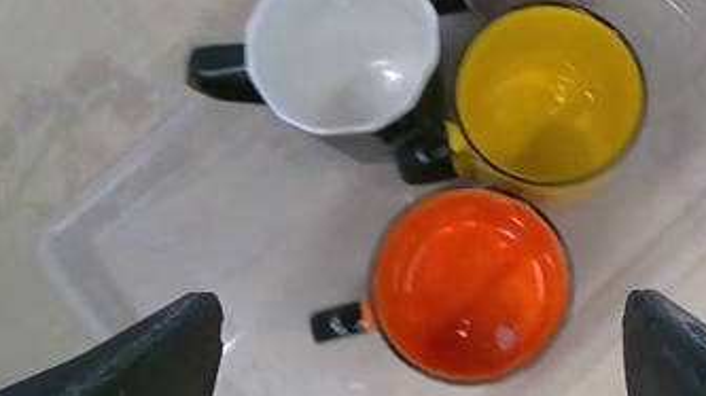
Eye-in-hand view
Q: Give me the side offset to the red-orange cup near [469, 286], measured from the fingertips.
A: 0.4 inches right.
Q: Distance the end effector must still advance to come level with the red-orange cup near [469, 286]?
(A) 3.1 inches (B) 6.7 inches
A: (B) 6.7 inches
